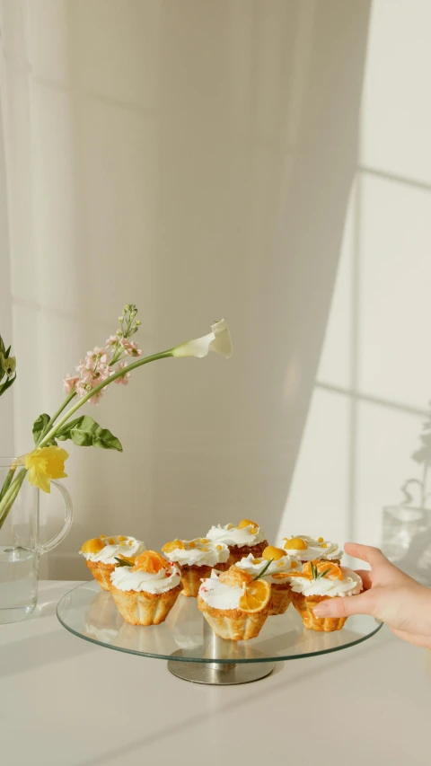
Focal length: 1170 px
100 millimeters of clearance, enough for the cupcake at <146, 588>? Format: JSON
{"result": true}
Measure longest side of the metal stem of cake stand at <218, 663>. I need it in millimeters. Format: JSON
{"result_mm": 99}
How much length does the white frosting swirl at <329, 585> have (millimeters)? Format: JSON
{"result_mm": 66}
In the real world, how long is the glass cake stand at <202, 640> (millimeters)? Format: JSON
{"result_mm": 289}
